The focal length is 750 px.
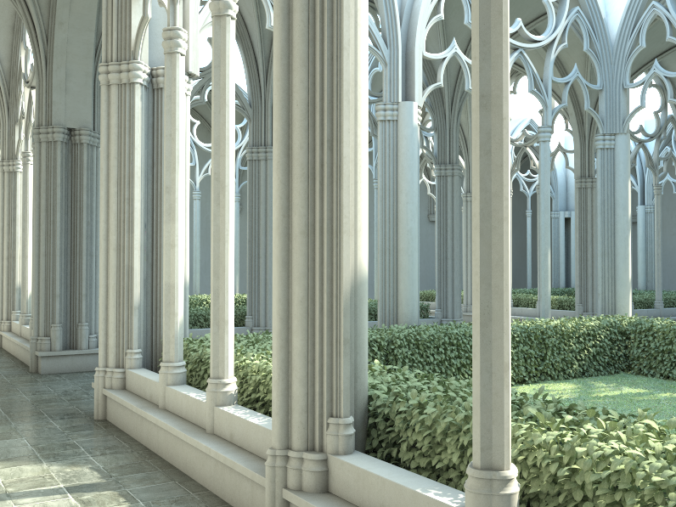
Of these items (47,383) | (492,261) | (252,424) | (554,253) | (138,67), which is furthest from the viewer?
(554,253)

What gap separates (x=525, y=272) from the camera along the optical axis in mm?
35452

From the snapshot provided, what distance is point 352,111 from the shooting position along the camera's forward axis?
474 cm

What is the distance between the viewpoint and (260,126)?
14719 millimetres

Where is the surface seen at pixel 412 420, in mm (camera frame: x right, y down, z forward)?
(446, 1002, 4501)

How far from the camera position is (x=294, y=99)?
4735mm

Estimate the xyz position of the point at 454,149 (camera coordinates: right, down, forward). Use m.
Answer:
(2.65, -2.37, 16.98)

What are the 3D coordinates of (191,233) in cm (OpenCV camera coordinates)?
(-524, -73, 2722)

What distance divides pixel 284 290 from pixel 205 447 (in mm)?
1796

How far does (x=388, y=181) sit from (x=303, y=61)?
602cm

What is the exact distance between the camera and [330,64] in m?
4.67

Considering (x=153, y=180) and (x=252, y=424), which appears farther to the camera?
(x=153, y=180)

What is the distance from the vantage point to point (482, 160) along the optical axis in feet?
11.2

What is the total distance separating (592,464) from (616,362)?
8.98 metres

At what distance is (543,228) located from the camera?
40.3ft

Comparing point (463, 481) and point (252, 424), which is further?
point (252, 424)

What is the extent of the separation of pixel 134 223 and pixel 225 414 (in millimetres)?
3351

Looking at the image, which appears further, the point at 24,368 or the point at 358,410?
the point at 24,368

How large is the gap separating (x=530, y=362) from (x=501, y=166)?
788 cm

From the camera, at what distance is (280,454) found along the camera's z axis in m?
4.68

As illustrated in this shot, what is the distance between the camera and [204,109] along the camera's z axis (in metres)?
26.8

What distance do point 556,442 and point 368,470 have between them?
1046 mm

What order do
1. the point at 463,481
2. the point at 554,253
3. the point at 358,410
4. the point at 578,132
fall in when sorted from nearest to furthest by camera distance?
1. the point at 463,481
2. the point at 358,410
3. the point at 578,132
4. the point at 554,253
